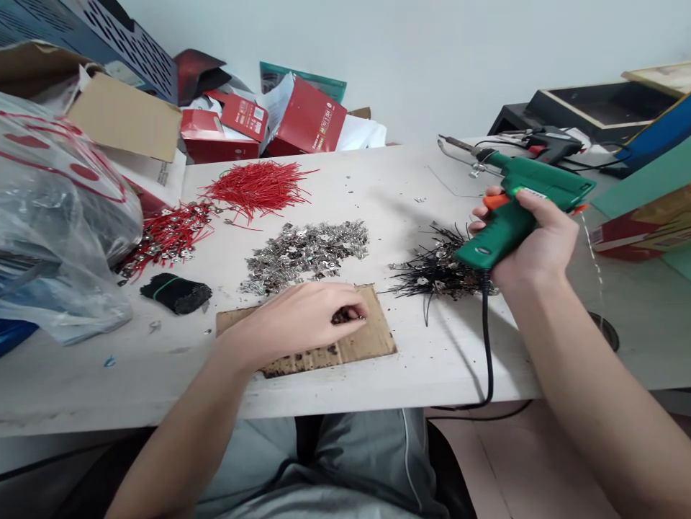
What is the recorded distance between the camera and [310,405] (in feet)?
0.803

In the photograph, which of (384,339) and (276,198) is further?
(276,198)

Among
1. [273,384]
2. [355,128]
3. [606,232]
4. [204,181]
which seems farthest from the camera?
[355,128]

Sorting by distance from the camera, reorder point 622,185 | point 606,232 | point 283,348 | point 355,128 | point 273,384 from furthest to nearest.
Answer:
point 355,128 → point 622,185 → point 606,232 → point 273,384 → point 283,348

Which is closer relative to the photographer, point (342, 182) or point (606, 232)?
point (606, 232)

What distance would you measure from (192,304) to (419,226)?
0.354 meters

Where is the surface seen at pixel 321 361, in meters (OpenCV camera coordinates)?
(-0.026, 0.152, 0.258)

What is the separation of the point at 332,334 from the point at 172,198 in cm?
43.3

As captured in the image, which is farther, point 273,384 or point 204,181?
point 204,181

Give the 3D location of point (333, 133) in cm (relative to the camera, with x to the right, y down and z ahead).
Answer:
(-4.4, -64.5, 89.3)

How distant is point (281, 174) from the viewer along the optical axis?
1.516ft

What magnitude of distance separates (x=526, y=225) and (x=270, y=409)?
36.6 cm

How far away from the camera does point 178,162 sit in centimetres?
48.3

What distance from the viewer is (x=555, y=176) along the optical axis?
8.93 inches

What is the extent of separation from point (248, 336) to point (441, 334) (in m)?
0.212

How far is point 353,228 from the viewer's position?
0.367m

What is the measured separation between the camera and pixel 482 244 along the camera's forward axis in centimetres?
24.0

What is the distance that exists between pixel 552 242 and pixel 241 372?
11.70 inches

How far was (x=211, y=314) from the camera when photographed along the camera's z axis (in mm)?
309

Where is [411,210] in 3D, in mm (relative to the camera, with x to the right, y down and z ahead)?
(111, -110, 386)

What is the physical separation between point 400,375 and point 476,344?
0.320 ft

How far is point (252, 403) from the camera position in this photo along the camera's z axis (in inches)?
9.86

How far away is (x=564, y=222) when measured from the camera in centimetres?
19.6
